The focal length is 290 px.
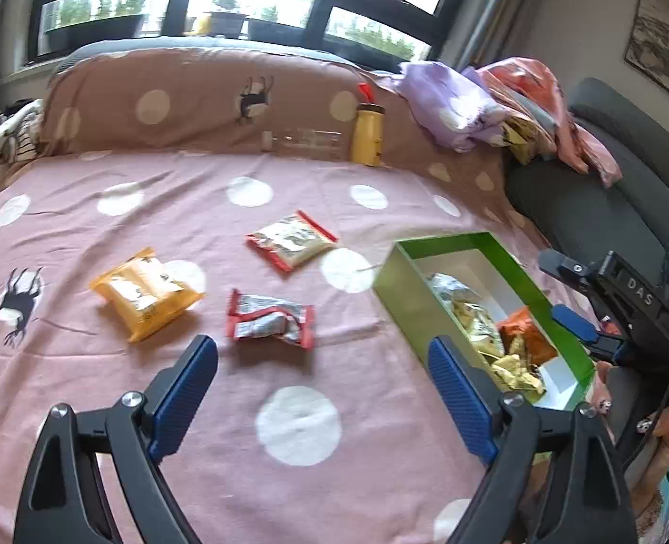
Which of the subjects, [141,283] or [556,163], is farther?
[556,163]

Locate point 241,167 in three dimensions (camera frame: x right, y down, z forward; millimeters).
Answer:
(-150, -169, 436)

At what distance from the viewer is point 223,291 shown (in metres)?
0.280

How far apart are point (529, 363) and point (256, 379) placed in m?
0.280

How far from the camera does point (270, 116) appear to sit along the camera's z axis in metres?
0.509

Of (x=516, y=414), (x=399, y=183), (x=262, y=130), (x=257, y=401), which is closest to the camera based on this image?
(x=516, y=414)

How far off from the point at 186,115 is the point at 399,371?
0.545m

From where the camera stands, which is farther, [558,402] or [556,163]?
[556,163]

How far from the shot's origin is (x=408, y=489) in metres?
0.188

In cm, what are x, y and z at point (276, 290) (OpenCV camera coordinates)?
(-6.0, 1.9, 30.1)

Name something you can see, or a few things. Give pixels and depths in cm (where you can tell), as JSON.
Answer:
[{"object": "clear glass", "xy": [305, 141]}, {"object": "grey sofa", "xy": [611, 187]}, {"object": "yellow bottle", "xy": [367, 131], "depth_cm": 56.6}, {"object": "green box", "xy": [400, 297], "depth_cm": 30.3}]

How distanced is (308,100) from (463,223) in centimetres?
40.3

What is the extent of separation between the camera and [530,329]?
0.280m

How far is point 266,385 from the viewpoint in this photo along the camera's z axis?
0.228 meters

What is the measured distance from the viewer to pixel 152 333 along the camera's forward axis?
0.717 ft

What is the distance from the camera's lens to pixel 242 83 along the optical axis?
453mm

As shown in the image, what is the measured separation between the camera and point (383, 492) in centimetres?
18.4
